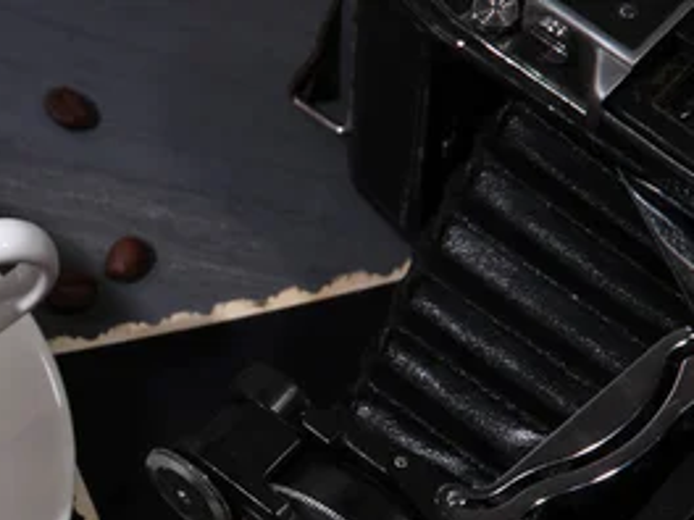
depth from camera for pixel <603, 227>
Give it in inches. Roughly 28.8 in
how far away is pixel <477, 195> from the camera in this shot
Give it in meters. Roughly 0.744 m
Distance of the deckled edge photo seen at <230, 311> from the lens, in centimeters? Roughly 79.1 cm
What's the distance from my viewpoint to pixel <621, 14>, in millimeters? Roughly 672 mm
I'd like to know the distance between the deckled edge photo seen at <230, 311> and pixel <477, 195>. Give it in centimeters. Roughly 6.9 cm
